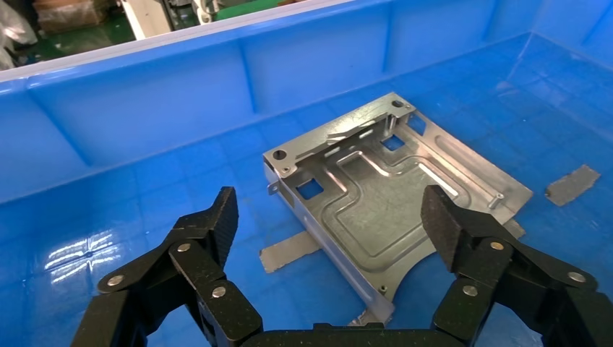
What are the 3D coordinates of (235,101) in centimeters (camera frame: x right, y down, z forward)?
(-8.4, -8.9, 36.8)

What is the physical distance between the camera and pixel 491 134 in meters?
0.39

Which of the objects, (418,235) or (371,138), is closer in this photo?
(418,235)

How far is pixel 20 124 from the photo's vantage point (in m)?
0.28

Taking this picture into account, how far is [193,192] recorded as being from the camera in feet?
1.09

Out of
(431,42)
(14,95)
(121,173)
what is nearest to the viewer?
(14,95)

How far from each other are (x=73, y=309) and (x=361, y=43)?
1.320ft

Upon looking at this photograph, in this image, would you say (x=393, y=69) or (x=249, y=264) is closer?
(x=249, y=264)

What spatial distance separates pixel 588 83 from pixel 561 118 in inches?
4.26

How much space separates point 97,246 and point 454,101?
1.501 ft

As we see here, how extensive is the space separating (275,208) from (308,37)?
7.63 inches

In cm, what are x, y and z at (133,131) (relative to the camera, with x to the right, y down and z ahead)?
(-18.8, -4.9, 33.7)

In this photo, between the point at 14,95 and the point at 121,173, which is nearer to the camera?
the point at 14,95

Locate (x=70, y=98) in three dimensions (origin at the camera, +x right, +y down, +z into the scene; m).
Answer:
(-0.217, -0.072, 0.285)

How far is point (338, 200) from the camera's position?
31.1cm

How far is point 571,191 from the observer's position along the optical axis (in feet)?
1.07

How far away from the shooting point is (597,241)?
28.6 cm

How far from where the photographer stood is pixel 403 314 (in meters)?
0.26

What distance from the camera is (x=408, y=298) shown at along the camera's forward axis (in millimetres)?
267

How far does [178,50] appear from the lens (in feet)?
0.97

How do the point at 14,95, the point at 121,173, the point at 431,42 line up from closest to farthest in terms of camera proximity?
1. the point at 14,95
2. the point at 121,173
3. the point at 431,42

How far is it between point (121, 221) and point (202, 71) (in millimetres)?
172

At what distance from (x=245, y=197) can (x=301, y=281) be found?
0.355 ft
